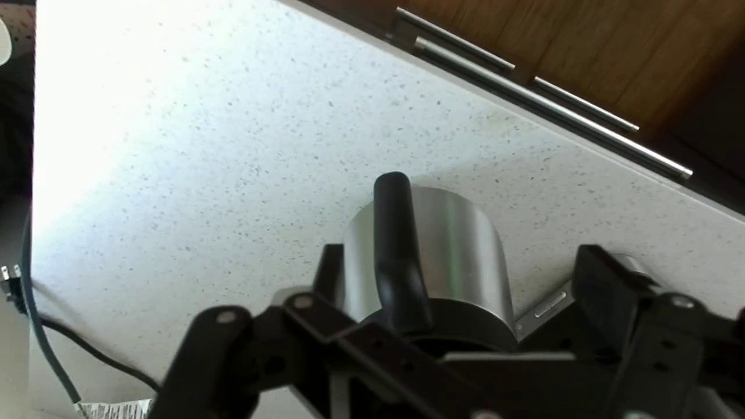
**How wide should I open the fingers to get around the black handle @ (402, 291)? I need it in centimetres. Round it.**
3 centimetres

